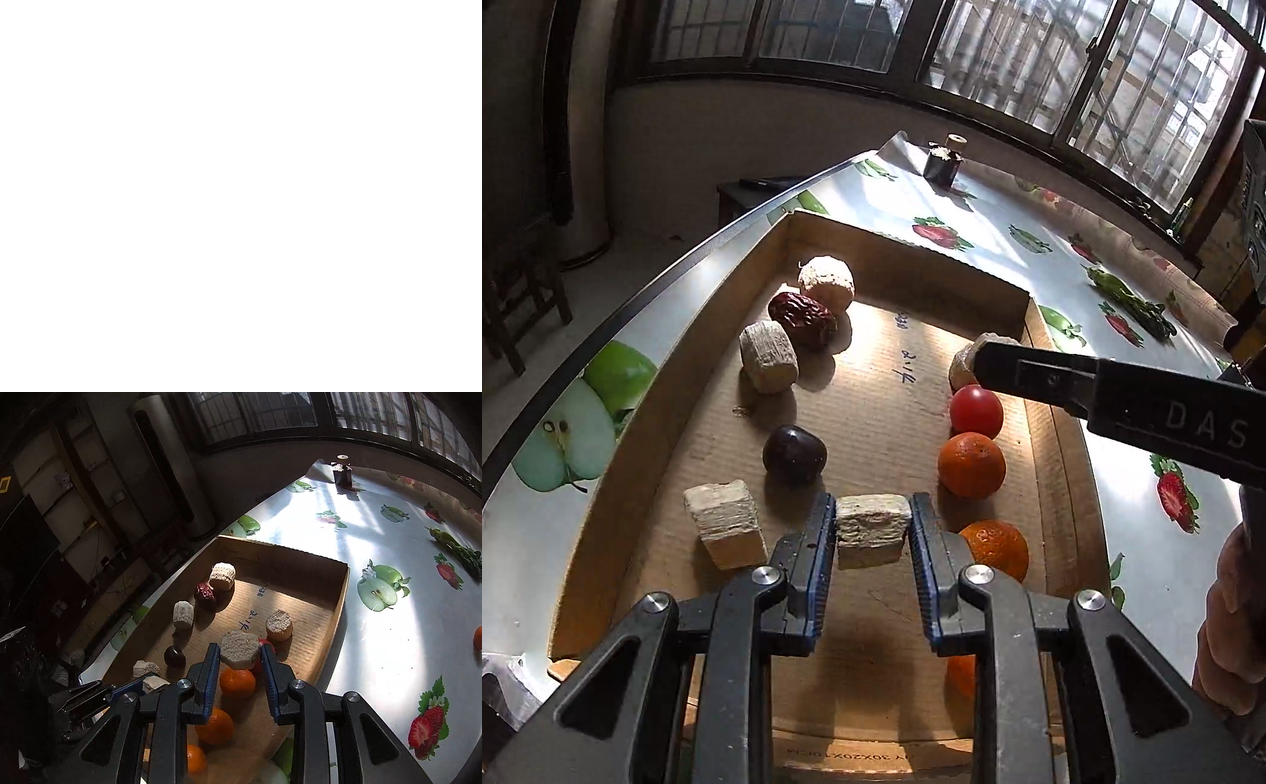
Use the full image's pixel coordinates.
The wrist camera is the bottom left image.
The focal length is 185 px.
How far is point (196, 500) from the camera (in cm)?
163.7
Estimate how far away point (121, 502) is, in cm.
133.1
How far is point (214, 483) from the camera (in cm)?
161.0
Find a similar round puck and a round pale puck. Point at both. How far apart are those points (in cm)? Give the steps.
Similar round puck: at (279, 624), depth ≈ 18.0 cm
Round pale puck: at (240, 647), depth ≈ 11.7 cm
Gap in the image plane ≈ 4.0 cm
Depth gap = 18.0 - 11.7 = 6.3 cm
Distance = sqrt(gap in the image plane^2 + depth gap^2) = sqrt(4.0^2 + 6.3^2) = 7.5 cm
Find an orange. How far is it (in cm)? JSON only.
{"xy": [236, 683], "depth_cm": 15.0}
